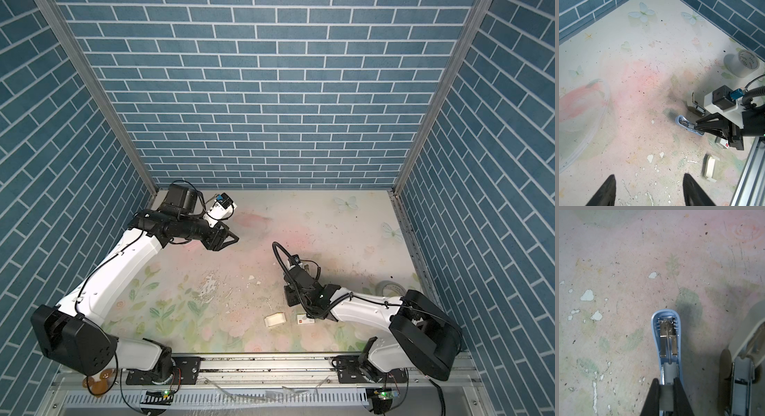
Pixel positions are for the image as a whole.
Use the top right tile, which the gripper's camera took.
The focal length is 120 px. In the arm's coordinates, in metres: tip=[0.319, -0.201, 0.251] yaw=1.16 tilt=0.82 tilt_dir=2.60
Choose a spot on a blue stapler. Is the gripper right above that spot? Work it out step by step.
Blue stapler: pixel (685, 124)
Spot straight below the gripper: (635, 164)
Offset right in the picture ≈ 0.147 m
Offset up in the picture ≈ 0.103 m
Picture right, in the arm's axes = (cos(yaw), sin(yaw)) = (cos(1.16), sin(1.16)) = (0.399, 0.917)
Picture up, in the arm's axes = (-sin(yaw), cos(yaw)) = (-0.917, 0.399)
Move = offset right · picture right + offset up · picture up = 0.147 · (0.399, 0.917) + 0.103 · (-0.917, 0.399) = (-0.036, 0.176) m
Target = tip + move = (0.319, -0.201) + (-0.036, 0.176) = (0.283, -0.025) m
Length of the move = √((-0.036)² + 0.176²) = 0.180 m
Lined up (within 0.02 m)? 0.180 ≥ 0.02, so no
